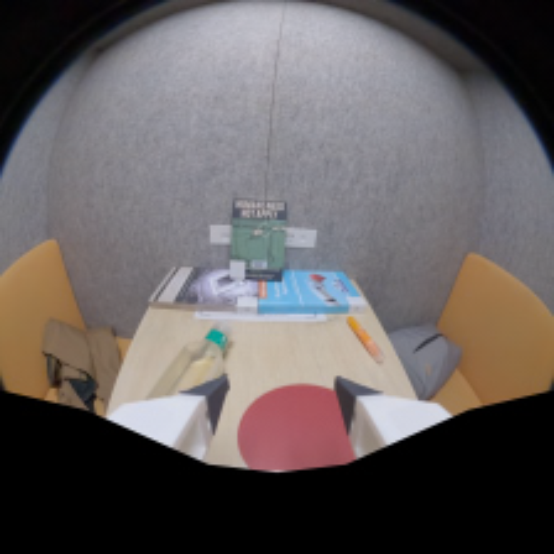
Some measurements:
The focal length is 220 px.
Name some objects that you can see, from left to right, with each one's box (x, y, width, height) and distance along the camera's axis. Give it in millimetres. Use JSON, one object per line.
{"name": "clear plastic bottle", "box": [148, 324, 82, 74], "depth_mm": 304}
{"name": "black and white book", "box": [148, 267, 112, 45], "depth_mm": 498}
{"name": "white wall socket", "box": [210, 225, 107, 22], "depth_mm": 568}
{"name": "green book", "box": [230, 198, 57, 84], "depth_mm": 539}
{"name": "red round mat", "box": [237, 386, 117, 84], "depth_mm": 235}
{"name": "blue book", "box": [257, 270, 109, 44], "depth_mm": 525}
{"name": "orange marker", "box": [346, 317, 37, 47], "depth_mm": 379}
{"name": "gray bag", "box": [388, 324, 74, 77], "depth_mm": 493}

